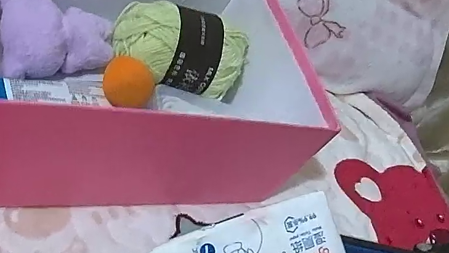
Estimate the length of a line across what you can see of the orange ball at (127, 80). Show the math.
Real span ≈ 4.0 cm
Opposite edges: (102, 80), (154, 82)
Apparent span = √((154 - 102)² + (82 - 80)²) = 52 px
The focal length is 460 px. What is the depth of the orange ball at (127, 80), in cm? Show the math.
Distance from the camera = focal length · real span / apparent span = 460 · 4.0 / 52 = 35.4 cm
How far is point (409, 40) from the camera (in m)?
0.534
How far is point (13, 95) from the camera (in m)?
0.298
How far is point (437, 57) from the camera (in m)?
0.590
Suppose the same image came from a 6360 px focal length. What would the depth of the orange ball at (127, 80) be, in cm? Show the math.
Distance from the camera = focal length · real span / apparent span = 6360 · 4.0 / 52 = 489.2 cm
